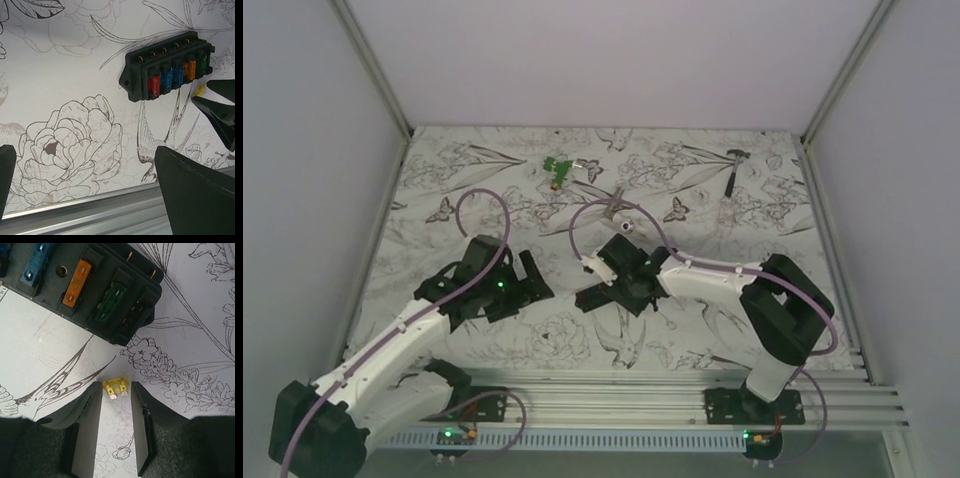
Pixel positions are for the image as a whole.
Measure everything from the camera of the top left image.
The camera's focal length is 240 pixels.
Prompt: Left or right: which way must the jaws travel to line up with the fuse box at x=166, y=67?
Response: Right.

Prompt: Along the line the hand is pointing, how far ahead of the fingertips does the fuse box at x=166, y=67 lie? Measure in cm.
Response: Roughly 9.9 cm.

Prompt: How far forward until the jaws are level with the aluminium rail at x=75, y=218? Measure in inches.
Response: Roughly 0.6 in.

